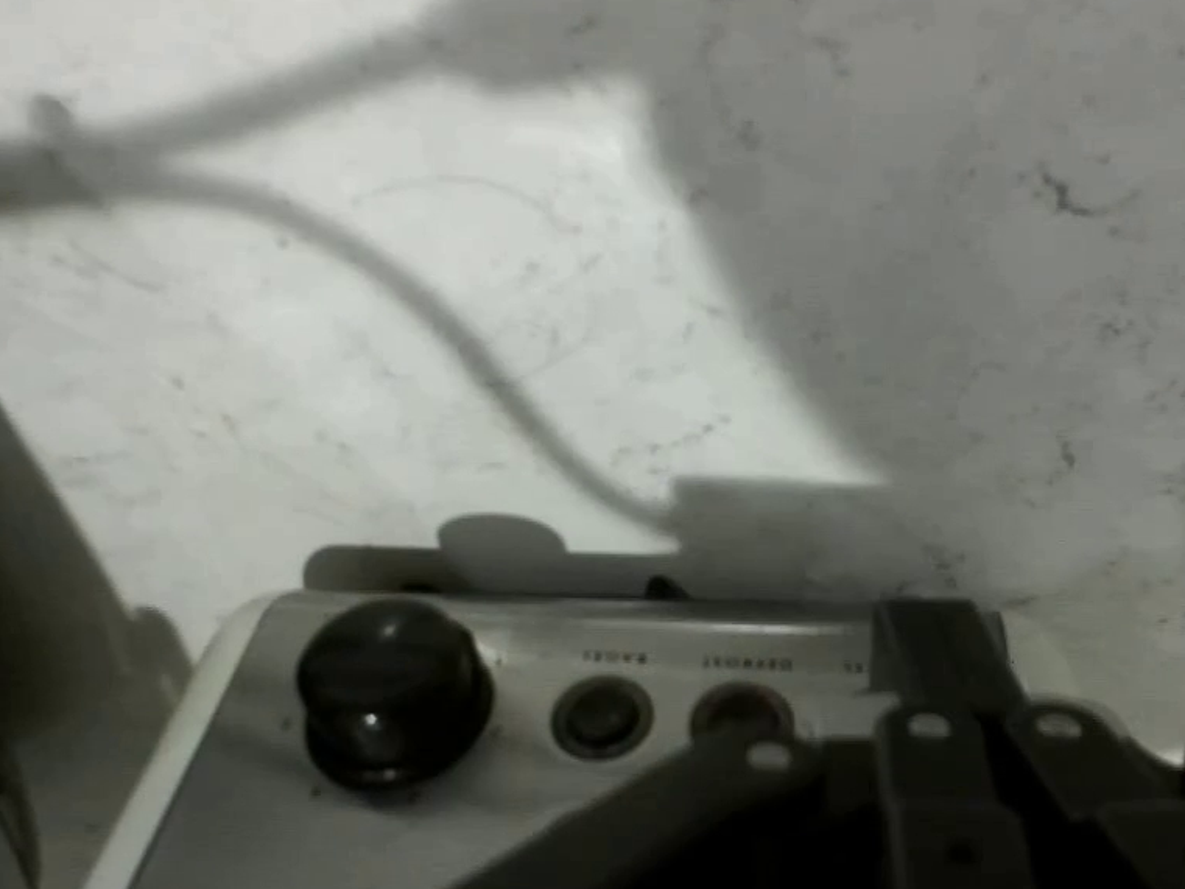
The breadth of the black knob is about 2.8 centimeters.
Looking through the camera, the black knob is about 17.0 centimeters away.
